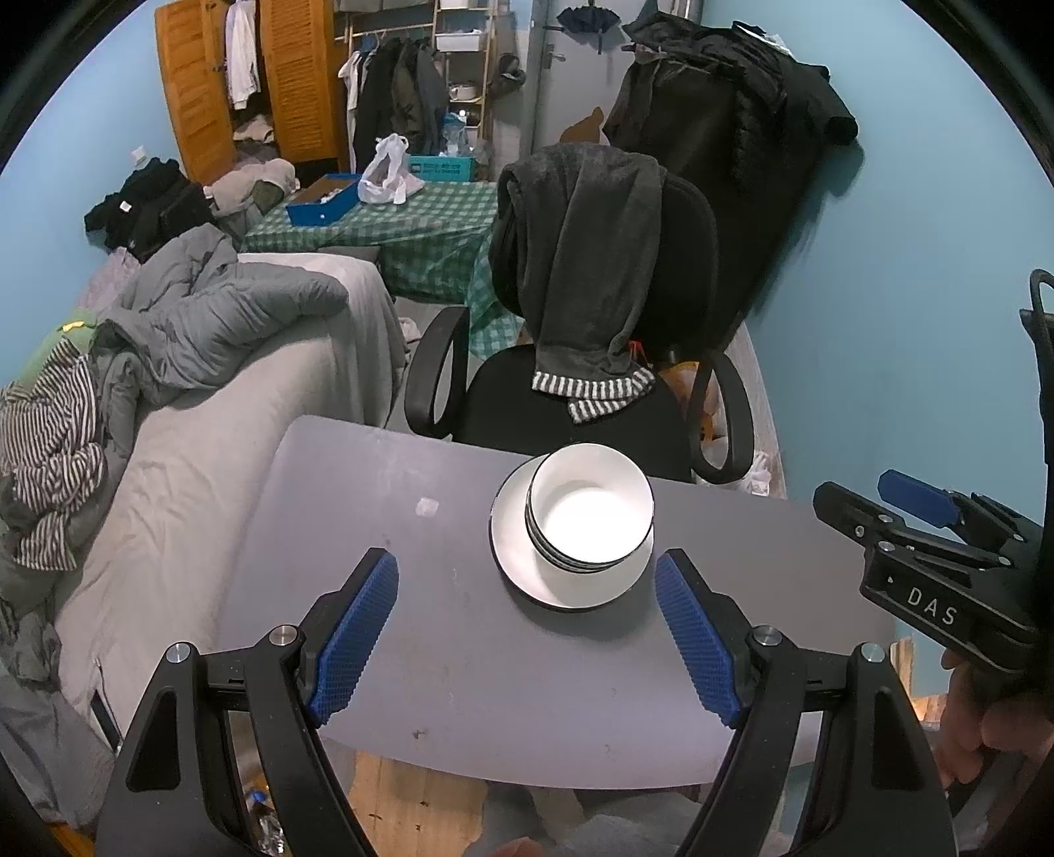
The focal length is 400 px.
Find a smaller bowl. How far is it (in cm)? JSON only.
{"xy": [591, 504], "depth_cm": 32.8}
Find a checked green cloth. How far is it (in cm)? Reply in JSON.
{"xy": [433, 239], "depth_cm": 125.8}
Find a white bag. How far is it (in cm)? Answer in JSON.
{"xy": [386, 180], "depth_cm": 126.9}
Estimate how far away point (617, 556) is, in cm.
29.7
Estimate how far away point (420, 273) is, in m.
1.385
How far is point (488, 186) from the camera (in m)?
1.387
